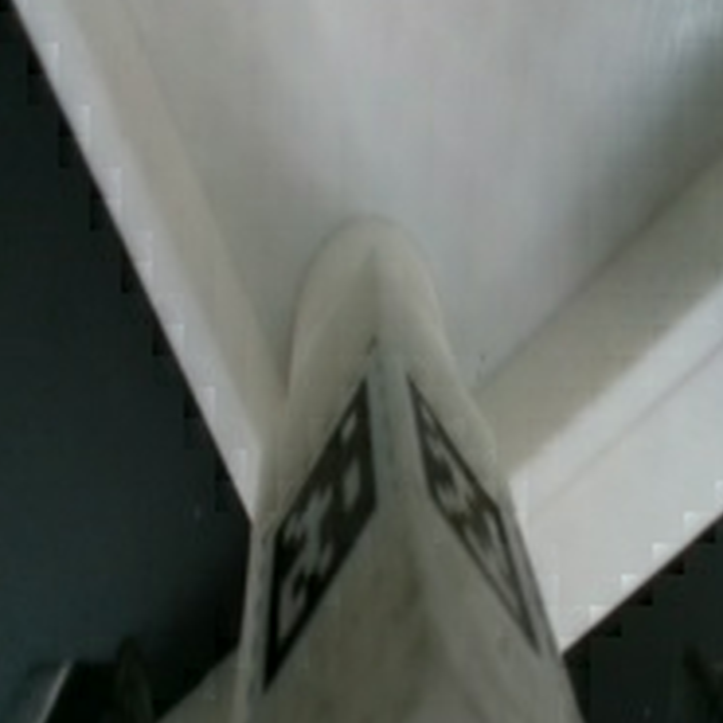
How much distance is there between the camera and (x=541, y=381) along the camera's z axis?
13.1 cm

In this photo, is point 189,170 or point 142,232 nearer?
point 142,232

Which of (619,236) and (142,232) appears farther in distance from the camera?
(619,236)

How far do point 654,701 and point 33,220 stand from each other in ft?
0.557

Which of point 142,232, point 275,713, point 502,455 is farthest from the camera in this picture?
point 502,455

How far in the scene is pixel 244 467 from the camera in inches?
4.58

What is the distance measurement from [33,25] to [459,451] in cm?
7.6

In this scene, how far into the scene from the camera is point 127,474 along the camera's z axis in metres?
0.146

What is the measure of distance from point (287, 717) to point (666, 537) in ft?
0.297

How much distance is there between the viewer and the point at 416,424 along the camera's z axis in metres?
0.082

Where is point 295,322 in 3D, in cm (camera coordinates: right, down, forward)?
(-1.5, -0.5, 13.9)

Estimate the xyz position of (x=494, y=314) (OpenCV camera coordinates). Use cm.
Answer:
(3.1, -0.6, 14.1)

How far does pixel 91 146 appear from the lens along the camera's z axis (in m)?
0.103

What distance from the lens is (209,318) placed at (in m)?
0.113

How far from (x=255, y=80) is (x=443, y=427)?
62 mm

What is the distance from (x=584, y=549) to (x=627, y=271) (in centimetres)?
3.6

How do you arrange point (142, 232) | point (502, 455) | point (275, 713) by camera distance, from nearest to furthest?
point (275, 713) → point (142, 232) → point (502, 455)

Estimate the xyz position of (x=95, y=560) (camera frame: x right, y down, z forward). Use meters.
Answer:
(-0.064, 0.027, 0.150)

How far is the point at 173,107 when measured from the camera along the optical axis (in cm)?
12.8

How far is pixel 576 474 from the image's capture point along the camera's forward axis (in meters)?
0.121

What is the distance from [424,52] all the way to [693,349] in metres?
0.062

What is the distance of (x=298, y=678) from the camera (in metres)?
0.069
